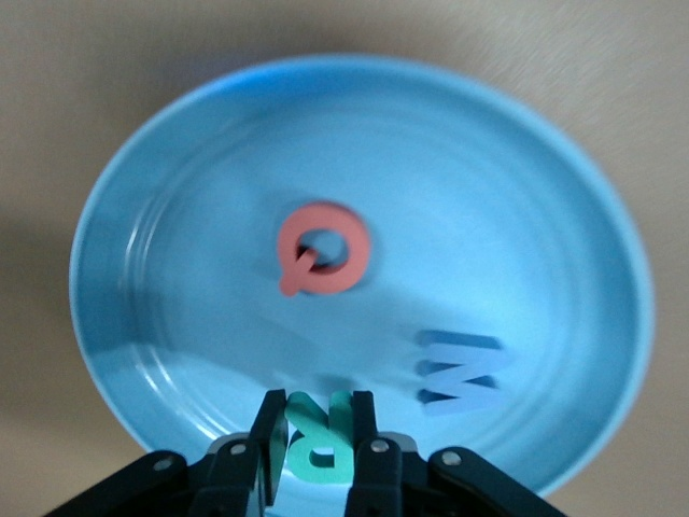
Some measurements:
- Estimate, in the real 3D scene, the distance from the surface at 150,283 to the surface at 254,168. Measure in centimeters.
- about 6.2 centimeters
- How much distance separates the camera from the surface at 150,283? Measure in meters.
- about 0.156 meters
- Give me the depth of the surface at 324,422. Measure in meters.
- about 0.151 meters
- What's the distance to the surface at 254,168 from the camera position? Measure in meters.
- about 0.137 meters
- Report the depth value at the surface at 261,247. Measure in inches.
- about 5.9 inches
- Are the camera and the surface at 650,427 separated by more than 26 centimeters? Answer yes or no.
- no
